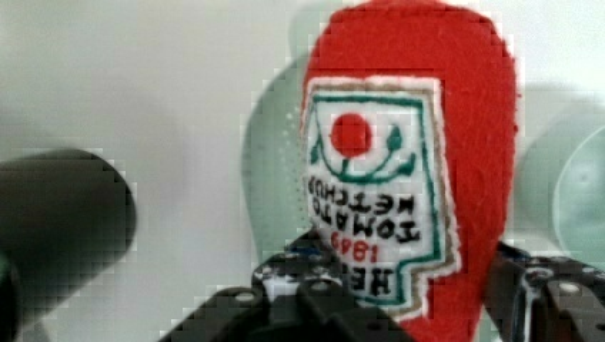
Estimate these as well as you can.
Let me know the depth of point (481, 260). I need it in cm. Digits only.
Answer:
13.3
